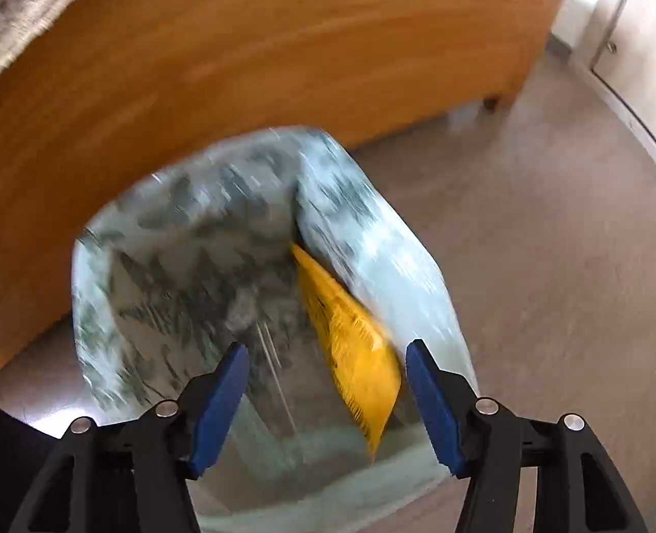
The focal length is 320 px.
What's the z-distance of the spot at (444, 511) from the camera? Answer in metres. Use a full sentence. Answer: Relative to the camera, the spot at (444, 511) sits at a depth of 0.295m.
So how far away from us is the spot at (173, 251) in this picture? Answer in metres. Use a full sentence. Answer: The distance from the camera to the spot at (173, 251) comes out to 0.255m.
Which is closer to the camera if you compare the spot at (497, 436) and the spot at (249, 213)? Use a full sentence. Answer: Between the spot at (497, 436) and the spot at (249, 213), the one closer to the camera is the spot at (497, 436).
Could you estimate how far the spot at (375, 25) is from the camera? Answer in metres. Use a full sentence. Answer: The estimated depth of the spot at (375, 25) from the camera is 0.230m.
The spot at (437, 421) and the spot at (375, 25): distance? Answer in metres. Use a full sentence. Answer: The spot at (375, 25) lies at a distance from the spot at (437, 421) of about 0.310m.
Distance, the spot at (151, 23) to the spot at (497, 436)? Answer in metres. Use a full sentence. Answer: The spot at (151, 23) and the spot at (497, 436) sit about 0.271m from each other.
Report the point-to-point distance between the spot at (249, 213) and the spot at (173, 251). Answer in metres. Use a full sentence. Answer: Measured point to point, the spot at (249, 213) and the spot at (173, 251) are 0.079m apart.
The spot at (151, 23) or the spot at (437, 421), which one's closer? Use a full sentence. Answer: Comparing the spot at (437, 421) and the spot at (151, 23), the smaller distance from the camera belongs to the spot at (437, 421).
